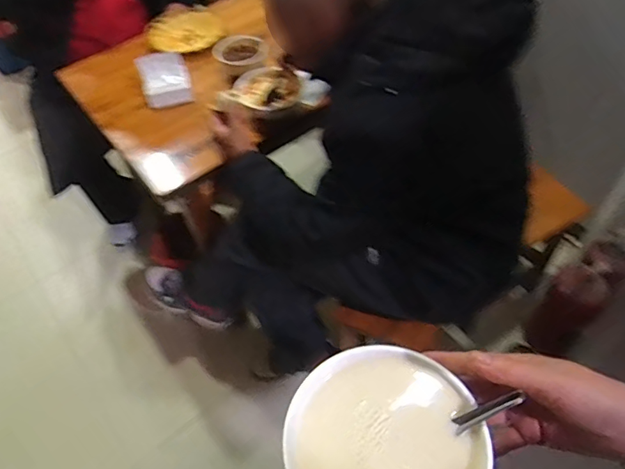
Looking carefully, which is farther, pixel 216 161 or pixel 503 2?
pixel 216 161

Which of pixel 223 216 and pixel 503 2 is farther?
pixel 223 216

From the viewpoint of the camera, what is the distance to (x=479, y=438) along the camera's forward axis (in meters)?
0.362

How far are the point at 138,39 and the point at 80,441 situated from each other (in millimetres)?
1146

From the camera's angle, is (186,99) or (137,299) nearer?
(186,99)

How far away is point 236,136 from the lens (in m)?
1.009

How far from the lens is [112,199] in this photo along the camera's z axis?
1.766 m

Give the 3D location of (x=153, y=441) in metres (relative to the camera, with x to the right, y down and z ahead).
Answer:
(-0.459, 0.596, 1.407)

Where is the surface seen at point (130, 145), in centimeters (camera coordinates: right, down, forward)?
(-42.2, -20.7, 113.2)

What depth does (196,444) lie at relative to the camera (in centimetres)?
138.9

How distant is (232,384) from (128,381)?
1.044 ft

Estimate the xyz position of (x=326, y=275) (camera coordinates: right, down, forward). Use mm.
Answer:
(29, 81, 978)

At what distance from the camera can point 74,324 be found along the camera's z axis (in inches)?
64.08

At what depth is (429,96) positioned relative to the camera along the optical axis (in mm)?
748

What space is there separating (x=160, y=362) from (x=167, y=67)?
888 mm

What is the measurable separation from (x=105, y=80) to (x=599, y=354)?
1.711 m

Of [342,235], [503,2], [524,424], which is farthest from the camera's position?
[342,235]

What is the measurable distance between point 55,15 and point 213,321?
1001 millimetres

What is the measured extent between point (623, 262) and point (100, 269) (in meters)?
1.667

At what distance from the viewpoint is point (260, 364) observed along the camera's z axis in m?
1.444

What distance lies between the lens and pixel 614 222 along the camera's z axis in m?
1.287

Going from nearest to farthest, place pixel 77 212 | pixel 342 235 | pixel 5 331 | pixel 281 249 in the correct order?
pixel 342 235 → pixel 281 249 → pixel 5 331 → pixel 77 212

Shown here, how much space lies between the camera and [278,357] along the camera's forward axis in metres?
1.385
